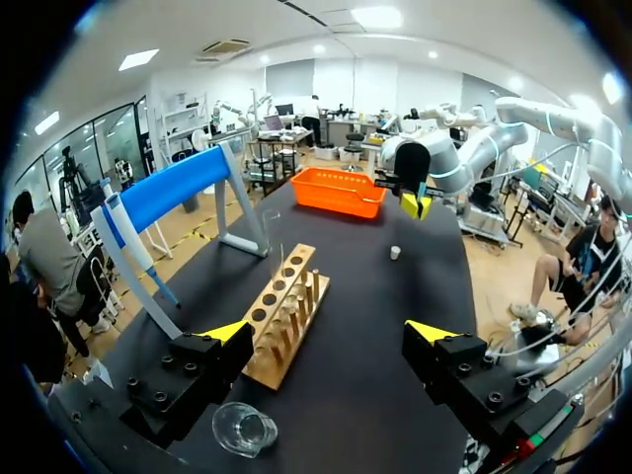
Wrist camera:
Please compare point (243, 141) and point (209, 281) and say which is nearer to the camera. Point (209, 281)
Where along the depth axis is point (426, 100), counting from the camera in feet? 11.8 feet
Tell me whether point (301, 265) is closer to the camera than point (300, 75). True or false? True
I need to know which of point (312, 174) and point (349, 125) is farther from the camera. Point (349, 125)
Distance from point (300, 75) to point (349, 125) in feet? 8.7 feet
